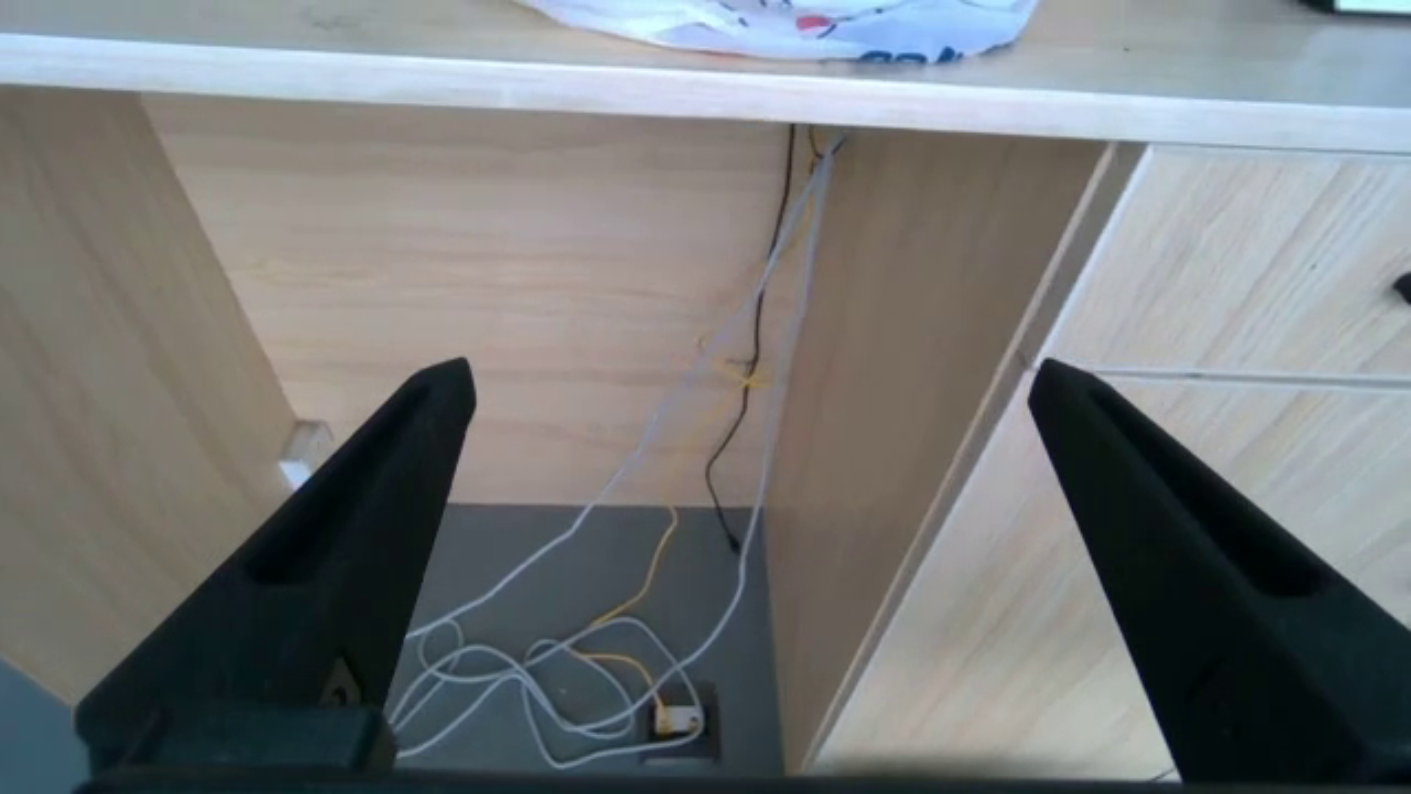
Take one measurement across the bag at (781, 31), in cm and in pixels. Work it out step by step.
Real span ≈ 15.7 cm
Edge pixels: (602, 31), (1019, 31)
Apparent span = 1019 - 602 = 417 px
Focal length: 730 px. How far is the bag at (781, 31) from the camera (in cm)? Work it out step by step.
Distance from the camera = focal length · real span / apparent span = 730 · 15.7 / 417 = 27.5 cm
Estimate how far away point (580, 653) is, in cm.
98.1
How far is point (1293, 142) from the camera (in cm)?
27.0
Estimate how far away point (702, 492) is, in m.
1.104
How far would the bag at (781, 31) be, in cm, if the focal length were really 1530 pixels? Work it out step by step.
Distance from the camera = focal length · real span / apparent span = 1530 · 15.7 / 417 = 57.6 cm
